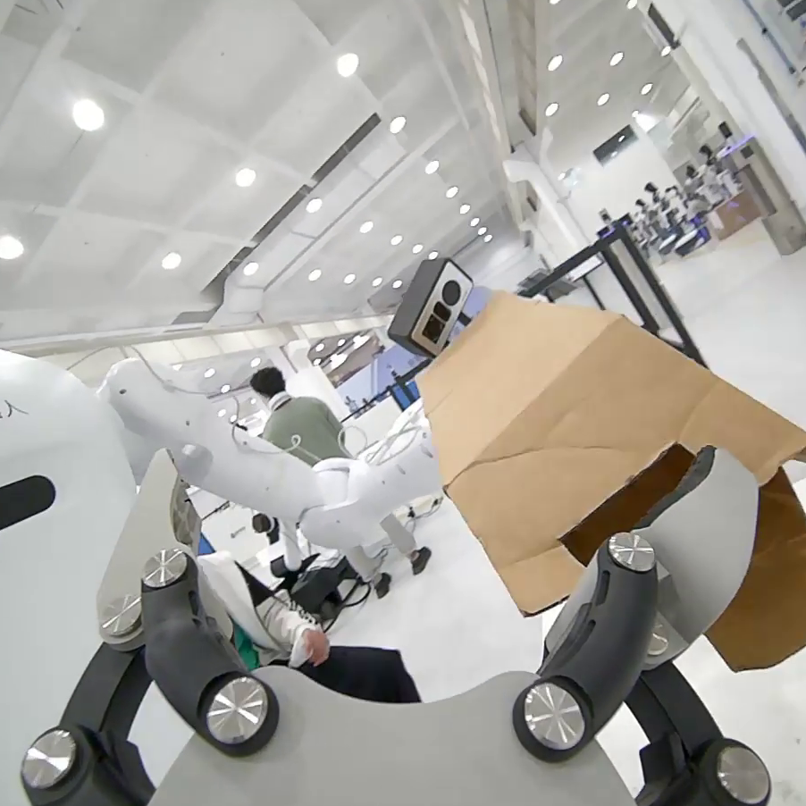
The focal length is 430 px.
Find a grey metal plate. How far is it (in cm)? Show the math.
Pixel: (381, 803)
Edge pixels: (160, 785), (625, 785)
Apparent size = 625 - 160 = 465 px
True size ≈ 5.9 cm
Distance from the camera = focal length · true size / apparent size = 430 · 5.9 / 465 = 5.5 cm
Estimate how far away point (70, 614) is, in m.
0.27
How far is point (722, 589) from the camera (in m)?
0.08
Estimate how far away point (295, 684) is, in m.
0.07
